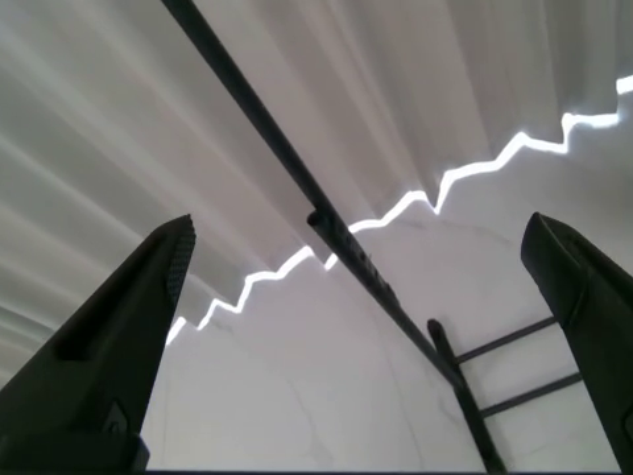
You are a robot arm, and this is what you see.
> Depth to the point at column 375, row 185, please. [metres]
around 1.347m
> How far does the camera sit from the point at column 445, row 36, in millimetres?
around 1044mm
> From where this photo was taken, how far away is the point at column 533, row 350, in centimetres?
around 100.6cm
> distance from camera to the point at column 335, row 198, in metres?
around 1.357m
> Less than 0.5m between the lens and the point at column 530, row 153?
nope
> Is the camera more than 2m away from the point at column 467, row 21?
nope
